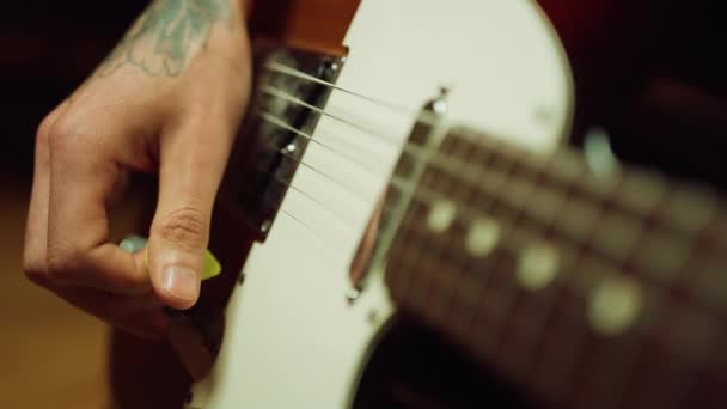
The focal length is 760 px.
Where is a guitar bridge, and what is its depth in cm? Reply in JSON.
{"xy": [276, 132], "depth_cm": 33.2}
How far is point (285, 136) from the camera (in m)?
0.33
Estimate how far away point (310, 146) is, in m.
0.31
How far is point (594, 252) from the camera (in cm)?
19.3
